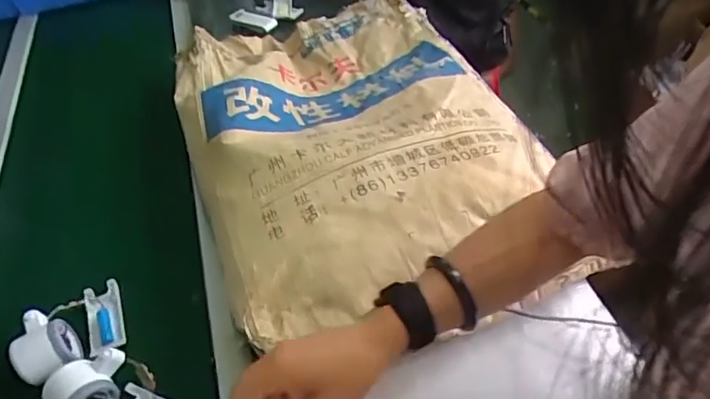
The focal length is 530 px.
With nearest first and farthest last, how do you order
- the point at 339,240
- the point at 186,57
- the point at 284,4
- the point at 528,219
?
the point at 528,219
the point at 339,240
the point at 186,57
the point at 284,4

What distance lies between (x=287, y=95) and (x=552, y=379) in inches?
22.41

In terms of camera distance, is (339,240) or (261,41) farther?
(261,41)

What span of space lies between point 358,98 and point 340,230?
0.331 m

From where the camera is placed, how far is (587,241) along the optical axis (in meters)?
0.405

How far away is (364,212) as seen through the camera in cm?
59.0

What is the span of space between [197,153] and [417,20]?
1.658ft

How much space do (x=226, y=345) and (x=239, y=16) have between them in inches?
30.01

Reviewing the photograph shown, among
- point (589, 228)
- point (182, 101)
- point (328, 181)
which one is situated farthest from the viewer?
point (182, 101)

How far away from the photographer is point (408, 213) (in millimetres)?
587

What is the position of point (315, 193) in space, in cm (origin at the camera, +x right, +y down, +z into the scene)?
(-4.5, -0.7, 62.3)

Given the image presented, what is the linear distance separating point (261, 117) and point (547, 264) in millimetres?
486

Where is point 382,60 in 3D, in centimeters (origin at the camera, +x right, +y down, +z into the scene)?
(5.0, -24.6, 94.7)

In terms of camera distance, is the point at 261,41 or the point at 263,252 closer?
the point at 263,252

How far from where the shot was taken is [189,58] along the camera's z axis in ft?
3.148

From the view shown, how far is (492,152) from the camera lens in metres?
0.653

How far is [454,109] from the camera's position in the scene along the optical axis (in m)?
0.728

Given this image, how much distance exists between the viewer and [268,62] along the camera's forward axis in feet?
3.018

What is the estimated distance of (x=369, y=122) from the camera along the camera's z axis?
2.457 ft

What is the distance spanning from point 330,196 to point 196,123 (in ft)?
0.852

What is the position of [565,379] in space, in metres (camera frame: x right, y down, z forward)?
(0.228, 0.195, 0.563)

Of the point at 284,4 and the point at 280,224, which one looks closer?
the point at 280,224

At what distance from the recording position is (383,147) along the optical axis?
25.60 inches
